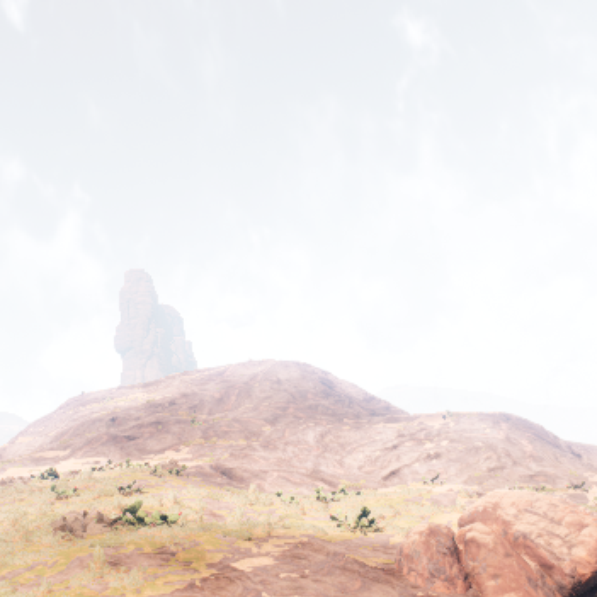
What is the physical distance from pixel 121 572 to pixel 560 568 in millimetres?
7568

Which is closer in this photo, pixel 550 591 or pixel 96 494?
pixel 550 591

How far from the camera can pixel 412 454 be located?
29.8 meters

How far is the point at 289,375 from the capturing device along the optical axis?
49049 millimetres

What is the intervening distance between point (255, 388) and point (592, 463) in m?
25.9

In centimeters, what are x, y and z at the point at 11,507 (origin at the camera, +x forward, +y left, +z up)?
(1325, 708, -529)

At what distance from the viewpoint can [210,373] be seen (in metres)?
53.6

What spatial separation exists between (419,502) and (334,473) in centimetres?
1227

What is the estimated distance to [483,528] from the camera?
10520 millimetres

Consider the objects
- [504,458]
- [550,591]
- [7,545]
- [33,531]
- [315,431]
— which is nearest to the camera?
[550,591]

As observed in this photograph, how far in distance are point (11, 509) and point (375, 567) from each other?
8827 mm

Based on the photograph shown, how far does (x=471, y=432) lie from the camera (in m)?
32.6

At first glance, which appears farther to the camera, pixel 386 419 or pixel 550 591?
pixel 386 419

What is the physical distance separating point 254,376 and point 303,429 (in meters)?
16.4

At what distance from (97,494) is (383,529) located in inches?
309

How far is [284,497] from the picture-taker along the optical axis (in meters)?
17.5

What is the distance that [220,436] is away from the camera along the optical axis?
33.6 metres

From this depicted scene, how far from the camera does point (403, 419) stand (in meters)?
40.8

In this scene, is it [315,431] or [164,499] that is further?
[315,431]

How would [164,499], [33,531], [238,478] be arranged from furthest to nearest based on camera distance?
[238,478], [164,499], [33,531]

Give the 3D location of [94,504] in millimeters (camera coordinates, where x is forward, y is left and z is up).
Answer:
(13728, 5221, -5411)

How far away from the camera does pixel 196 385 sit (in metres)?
47.5

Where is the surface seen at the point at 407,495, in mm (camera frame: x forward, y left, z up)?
(17510, -3607, -6681)
